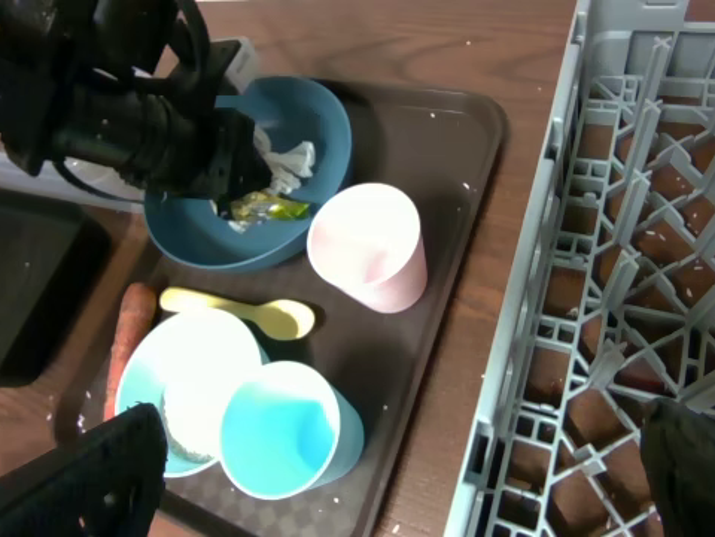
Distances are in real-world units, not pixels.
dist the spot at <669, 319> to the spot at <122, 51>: 0.377 m.
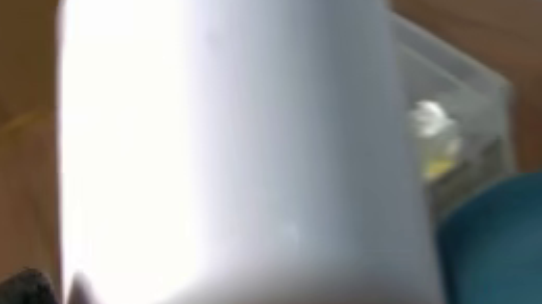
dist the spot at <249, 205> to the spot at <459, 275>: 0.416 m.
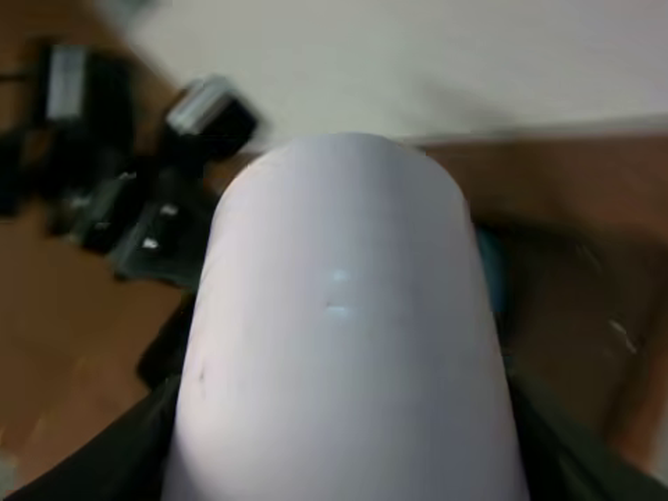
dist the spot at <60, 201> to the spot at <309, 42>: 0.461 m.
